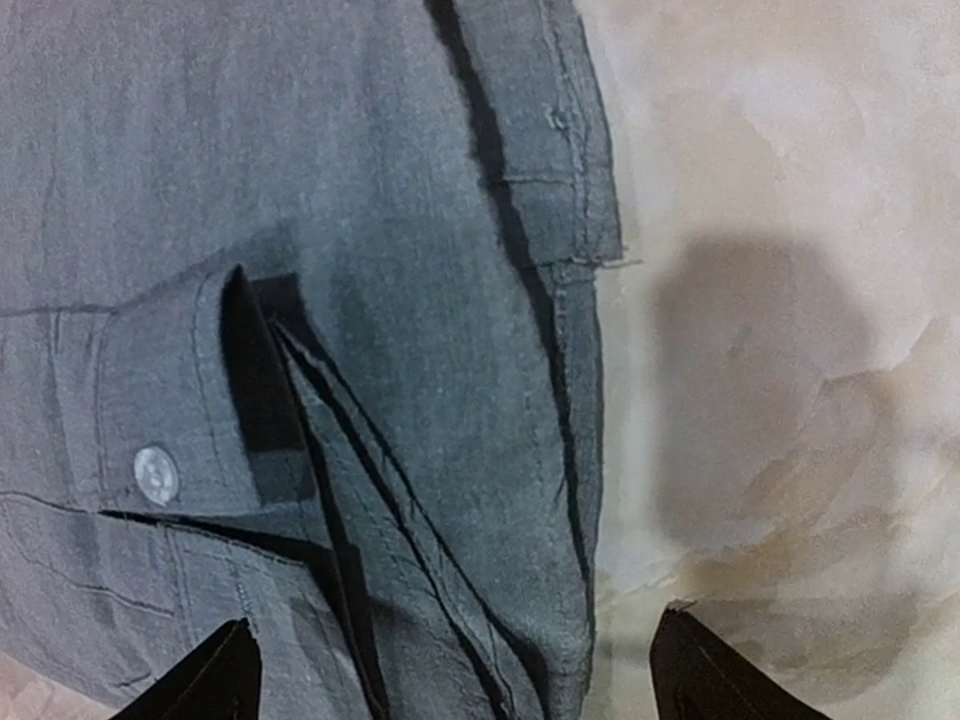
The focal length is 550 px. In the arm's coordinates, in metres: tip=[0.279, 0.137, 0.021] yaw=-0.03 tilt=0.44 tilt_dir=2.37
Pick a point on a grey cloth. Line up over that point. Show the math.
Grey cloth: at (336, 197)
Spot straight below the gripper: (473, 624)
Error right in the picture ≈ -0.027 m
Error up in the picture ≈ 0.085 m
Picture right, in the arm's axes = (cos(yaw), sin(yaw)) = (cos(-0.03), sin(-0.03)) = (1.000, -0.030)
Picture up, in the arm's axes = (-sin(yaw), cos(yaw)) = (0.030, 1.000)
Move = error right * picture right + error up * picture up = -0.027 * (1.000, -0.030) + 0.085 * (0.030, 1.000) = (-0.024, 0.086) m
New position = tip + move = (0.279, 0.137) + (-0.024, 0.086) = (0.255, 0.223) m
Length of the move = sqrt((-0.024)^2 + 0.086^2) = 0.089 m
Lined up before moving (within 0.02 m)? 0.089 >= 0.02, so no
